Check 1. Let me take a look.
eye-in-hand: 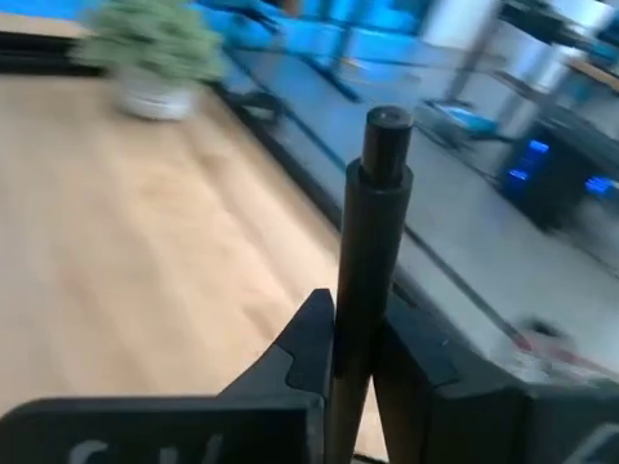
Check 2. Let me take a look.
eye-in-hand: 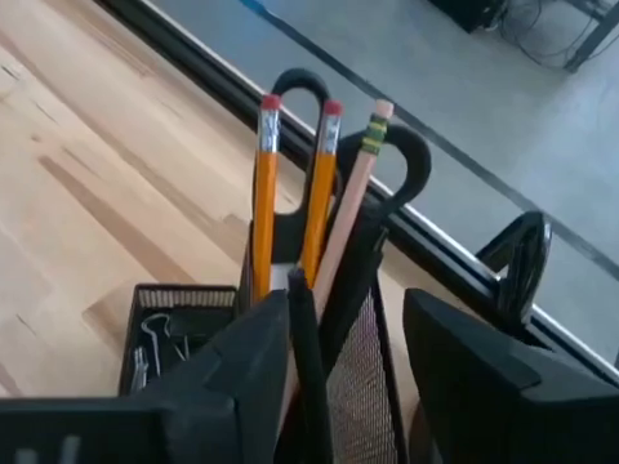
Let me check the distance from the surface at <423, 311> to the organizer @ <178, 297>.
about 0.6 feet
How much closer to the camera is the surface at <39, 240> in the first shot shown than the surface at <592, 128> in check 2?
5.8 feet
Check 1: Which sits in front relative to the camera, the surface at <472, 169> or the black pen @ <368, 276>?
the black pen @ <368, 276>
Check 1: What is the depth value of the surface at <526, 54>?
about 9.5 feet
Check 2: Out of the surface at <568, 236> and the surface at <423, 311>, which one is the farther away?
the surface at <568, 236>
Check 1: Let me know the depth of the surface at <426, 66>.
about 13.9 feet
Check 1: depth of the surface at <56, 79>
about 1.6 feet
